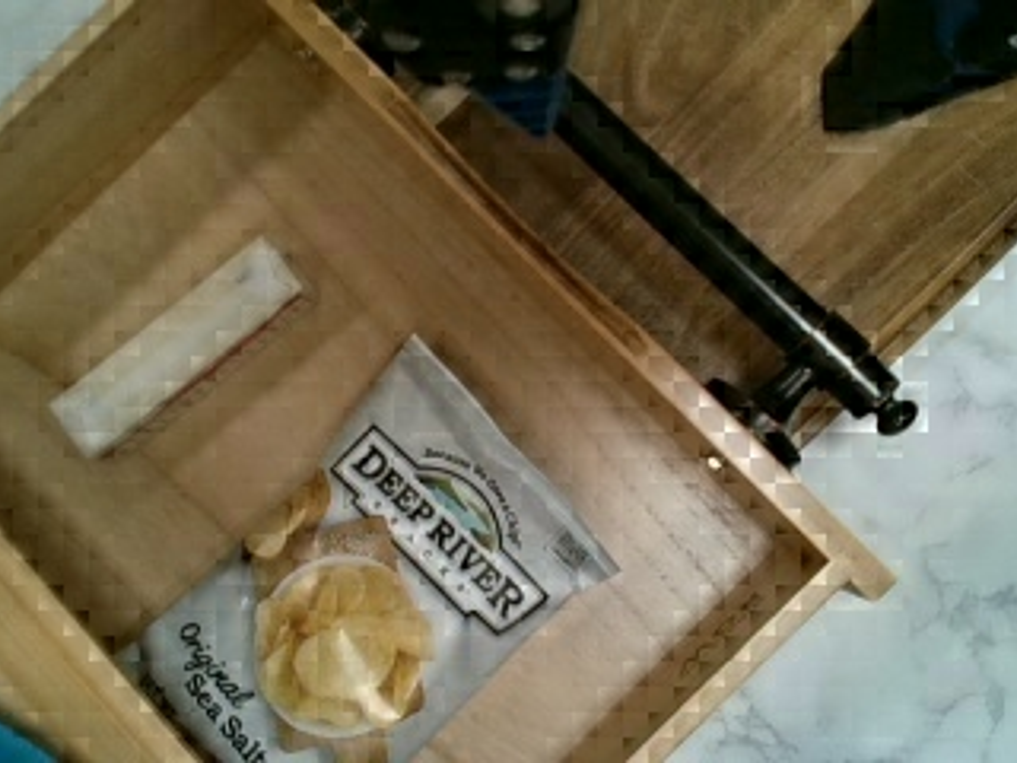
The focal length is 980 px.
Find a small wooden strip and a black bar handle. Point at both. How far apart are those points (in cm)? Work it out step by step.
Small wooden strip: pixel (176, 341), depth ≈ 41.2 cm
Black bar handle: pixel (716, 252), depth ≈ 37.8 cm
Gap across the image ≈ 22.2 cm
Depth gap = 41.2 − 37.8 = 3.4 cm
Straight-line distance = √(gap across the image² + depth gap²) = √(22.2² + 3.4²) = 22.5 cm
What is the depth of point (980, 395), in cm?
43.8
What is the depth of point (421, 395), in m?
0.424
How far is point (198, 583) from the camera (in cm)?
41.4
